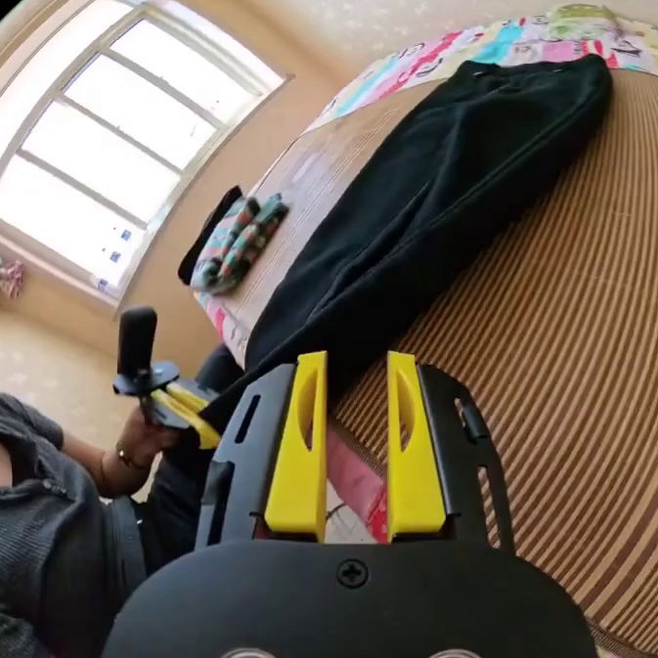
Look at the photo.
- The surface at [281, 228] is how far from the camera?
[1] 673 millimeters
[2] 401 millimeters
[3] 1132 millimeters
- 1
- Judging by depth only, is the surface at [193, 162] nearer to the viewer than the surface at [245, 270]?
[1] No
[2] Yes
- 1
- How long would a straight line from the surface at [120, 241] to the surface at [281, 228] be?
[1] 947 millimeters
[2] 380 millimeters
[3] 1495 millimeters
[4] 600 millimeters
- 3
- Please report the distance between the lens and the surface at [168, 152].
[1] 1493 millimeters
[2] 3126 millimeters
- 1
